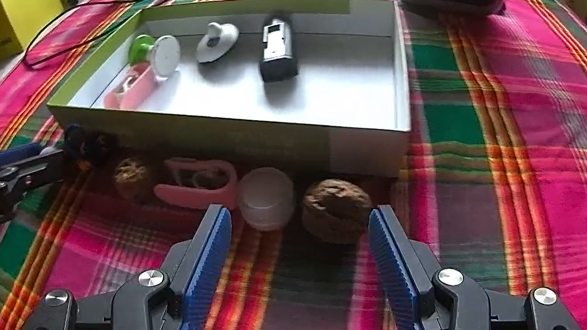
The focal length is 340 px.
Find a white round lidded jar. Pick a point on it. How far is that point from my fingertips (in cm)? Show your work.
Where the fingertips would meet: pixel (299, 221), depth ≈ 12.9 cm
White round lidded jar: pixel (268, 198), depth ≈ 15.3 cm
Ahead = object depth − fingertip depth = 15.3 − 12.9 = 2.4 cm
Right of the fingertips ≈ -1.4 cm
Down from the fingertips ≈ -0.4 cm
Total distance = √(ahead² + right² + down²) = √(2.4² + (-1.4)² + (-0.4)²) = 2.8 cm
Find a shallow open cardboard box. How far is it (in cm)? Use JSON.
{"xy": [370, 139], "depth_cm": 15.8}
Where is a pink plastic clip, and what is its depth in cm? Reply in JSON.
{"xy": [132, 91], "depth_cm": 22.6}
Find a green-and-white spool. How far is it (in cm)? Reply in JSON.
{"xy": [155, 53], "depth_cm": 23.8}
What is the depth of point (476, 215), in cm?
15.1
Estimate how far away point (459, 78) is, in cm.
22.6
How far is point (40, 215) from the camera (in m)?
0.172
